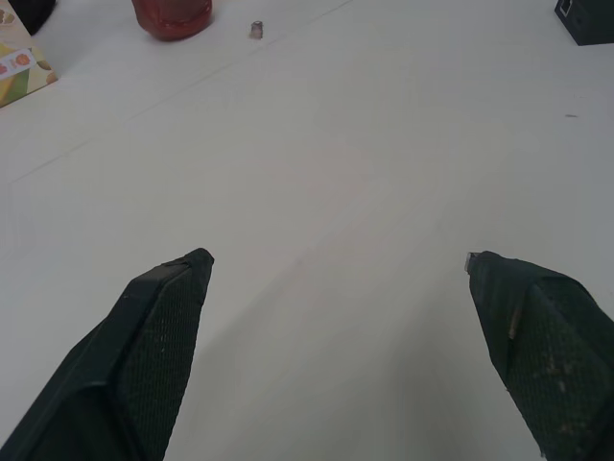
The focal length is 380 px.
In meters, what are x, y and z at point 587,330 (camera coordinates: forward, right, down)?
(0.061, 0.046, 0.016)

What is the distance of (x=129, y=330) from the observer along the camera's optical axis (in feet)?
0.204

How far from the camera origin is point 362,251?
0.576ft

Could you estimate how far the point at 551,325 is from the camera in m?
0.066

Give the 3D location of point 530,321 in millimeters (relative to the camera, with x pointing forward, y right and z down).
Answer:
(72, 43, 17)

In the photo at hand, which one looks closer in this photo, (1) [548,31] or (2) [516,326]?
(2) [516,326]

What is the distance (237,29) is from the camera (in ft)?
1.165

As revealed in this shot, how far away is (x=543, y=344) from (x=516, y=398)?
1.6 cm

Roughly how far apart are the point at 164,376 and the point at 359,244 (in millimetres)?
121

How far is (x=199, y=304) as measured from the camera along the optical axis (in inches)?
3.70

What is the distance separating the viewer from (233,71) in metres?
0.306

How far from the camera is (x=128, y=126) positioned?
0.902 ft

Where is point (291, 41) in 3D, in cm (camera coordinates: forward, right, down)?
(32.4, -1.4, -16.4)

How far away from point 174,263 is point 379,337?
8.5cm

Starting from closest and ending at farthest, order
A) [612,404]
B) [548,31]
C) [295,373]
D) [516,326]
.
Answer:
[612,404], [516,326], [295,373], [548,31]

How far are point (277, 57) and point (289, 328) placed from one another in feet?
0.794

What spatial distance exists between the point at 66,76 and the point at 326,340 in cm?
35.2

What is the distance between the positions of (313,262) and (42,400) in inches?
5.07

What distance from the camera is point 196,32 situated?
35.8 cm

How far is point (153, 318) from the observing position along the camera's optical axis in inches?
2.62

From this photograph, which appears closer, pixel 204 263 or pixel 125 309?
pixel 125 309

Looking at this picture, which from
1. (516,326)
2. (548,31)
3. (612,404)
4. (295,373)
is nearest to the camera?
(612,404)
